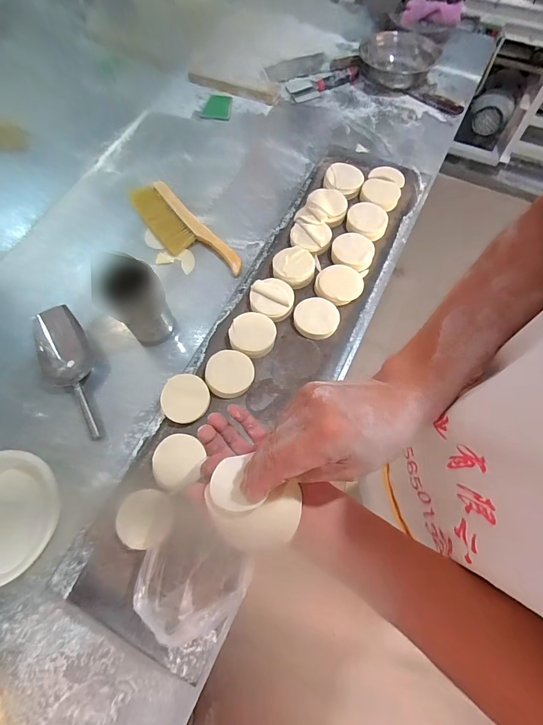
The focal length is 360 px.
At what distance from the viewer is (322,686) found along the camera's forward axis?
114.6cm

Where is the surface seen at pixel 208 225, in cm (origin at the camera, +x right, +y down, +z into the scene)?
(-14.9, -32.5, 85.8)

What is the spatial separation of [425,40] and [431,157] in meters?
0.452

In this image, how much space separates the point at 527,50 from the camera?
1666 millimetres

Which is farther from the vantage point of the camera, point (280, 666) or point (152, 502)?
point (280, 666)

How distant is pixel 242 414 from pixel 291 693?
122.1cm

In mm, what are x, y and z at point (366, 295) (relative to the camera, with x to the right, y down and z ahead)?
(200, -139, 757)

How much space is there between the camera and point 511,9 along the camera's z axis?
5.229 ft

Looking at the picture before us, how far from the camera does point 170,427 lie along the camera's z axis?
64.8 centimetres

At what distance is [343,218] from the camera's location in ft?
2.752

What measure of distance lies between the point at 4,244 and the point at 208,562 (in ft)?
2.673

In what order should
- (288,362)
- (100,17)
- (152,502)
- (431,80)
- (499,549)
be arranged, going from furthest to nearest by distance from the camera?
(431,80) → (100,17) → (288,362) → (152,502) → (499,549)

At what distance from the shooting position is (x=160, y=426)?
2.142 ft

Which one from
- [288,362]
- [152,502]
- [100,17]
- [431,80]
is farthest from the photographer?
[431,80]

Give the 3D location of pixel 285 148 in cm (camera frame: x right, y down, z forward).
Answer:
(3.7, -57.7, 97.2)

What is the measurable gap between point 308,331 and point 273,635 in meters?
1.021

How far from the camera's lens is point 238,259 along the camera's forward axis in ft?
2.638

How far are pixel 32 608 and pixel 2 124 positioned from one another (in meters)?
1.082

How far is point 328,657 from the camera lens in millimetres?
1164

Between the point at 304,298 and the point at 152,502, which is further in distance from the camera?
the point at 304,298

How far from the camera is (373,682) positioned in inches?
45.94

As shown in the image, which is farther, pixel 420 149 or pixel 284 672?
pixel 284 672

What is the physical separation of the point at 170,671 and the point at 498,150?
2.897 metres
